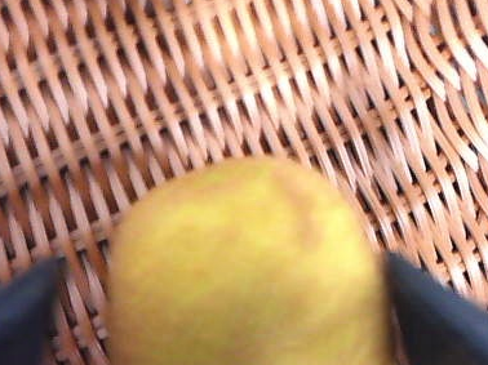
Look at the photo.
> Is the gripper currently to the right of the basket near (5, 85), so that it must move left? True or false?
True.
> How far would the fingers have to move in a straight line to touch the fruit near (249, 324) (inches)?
It measures 1.0 in.
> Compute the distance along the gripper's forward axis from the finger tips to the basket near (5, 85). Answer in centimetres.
3.8 cm ahead.
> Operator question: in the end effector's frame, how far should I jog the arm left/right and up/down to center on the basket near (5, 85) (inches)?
It's 2.2 in left and 1.1 in up.
